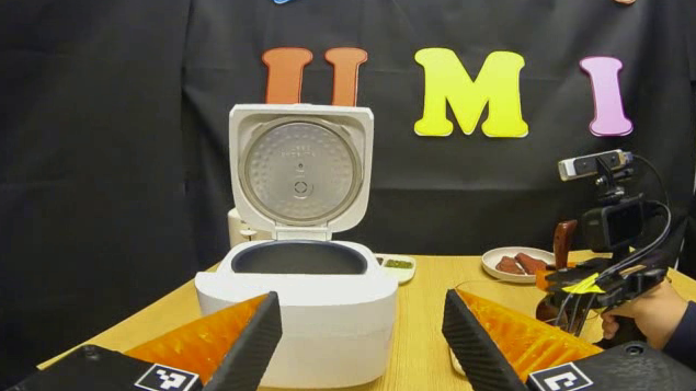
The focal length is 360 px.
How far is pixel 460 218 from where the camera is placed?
3.105ft

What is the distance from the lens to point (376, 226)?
979mm

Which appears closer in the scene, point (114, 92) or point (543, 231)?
point (114, 92)

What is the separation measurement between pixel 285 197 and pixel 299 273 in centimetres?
14.0

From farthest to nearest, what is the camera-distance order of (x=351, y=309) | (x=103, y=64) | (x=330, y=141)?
1. (x=103, y=64)
2. (x=330, y=141)
3. (x=351, y=309)

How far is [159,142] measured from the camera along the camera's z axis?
88.3cm

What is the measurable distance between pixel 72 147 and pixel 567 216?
135.5 centimetres

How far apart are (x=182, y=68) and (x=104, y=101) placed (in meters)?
0.304

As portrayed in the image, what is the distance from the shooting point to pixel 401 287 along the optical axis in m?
0.675

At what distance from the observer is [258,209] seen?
1.855ft

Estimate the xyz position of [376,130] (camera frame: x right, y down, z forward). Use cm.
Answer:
(7.8, -20.2, 95.1)

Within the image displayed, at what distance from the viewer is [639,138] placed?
31.01 inches

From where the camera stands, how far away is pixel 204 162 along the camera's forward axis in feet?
3.315

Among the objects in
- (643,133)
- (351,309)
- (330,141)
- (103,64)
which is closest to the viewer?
(351,309)

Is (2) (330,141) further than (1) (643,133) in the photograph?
No

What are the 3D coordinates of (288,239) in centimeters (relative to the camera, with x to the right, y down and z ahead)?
(-9.9, 8.5, 58.1)

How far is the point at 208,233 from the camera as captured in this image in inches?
40.94

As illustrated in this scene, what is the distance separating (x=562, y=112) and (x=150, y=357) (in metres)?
1.066

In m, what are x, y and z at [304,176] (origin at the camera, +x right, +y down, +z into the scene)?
(-0.070, -0.033, 0.555)

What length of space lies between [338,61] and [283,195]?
0.571m

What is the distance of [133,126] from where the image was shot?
794mm

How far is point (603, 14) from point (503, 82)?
46.9 cm
